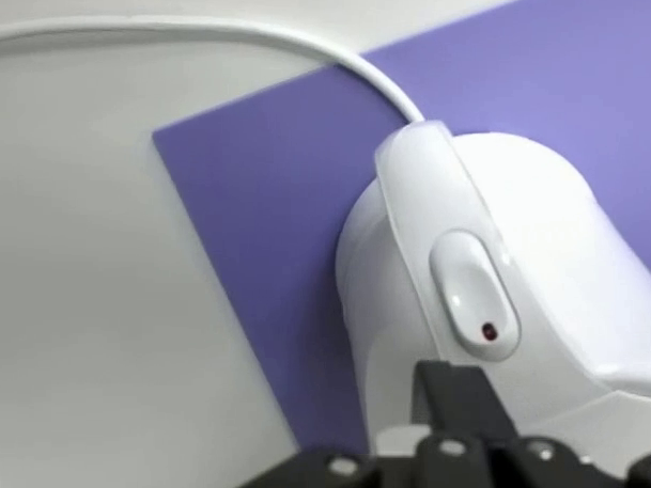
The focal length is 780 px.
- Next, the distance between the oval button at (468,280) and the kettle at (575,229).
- 3 inches.
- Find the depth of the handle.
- 10 inches.
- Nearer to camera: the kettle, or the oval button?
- The oval button.
